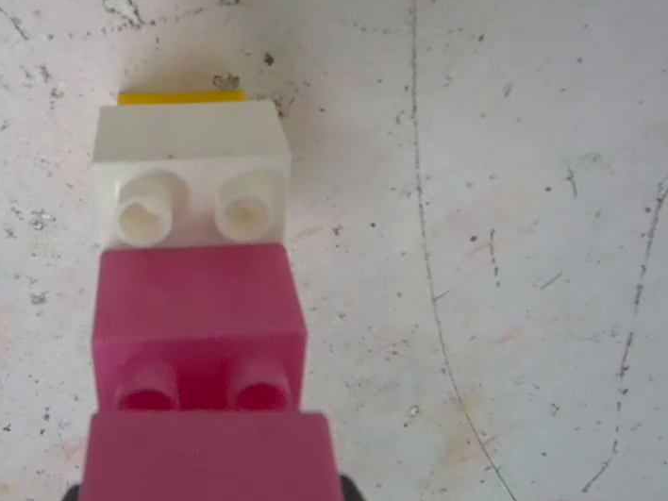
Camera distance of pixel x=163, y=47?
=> Around 141 millimeters.
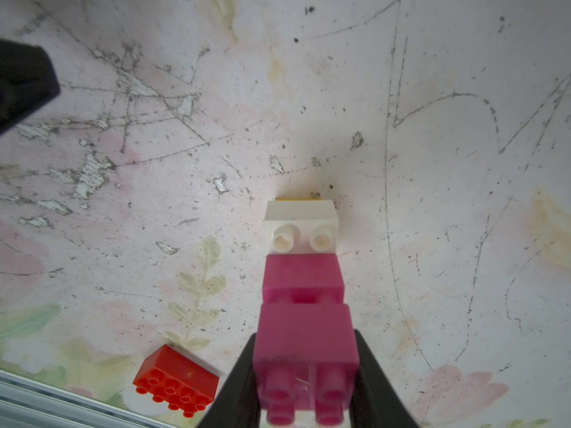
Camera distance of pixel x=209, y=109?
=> Around 137 millimeters.
